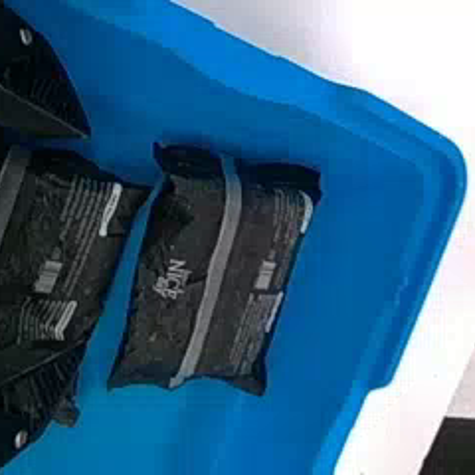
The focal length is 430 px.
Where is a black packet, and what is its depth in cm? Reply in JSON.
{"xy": [232, 208], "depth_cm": 18.9}
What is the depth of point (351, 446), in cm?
32.5
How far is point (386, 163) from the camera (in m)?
0.193
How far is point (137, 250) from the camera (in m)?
0.215
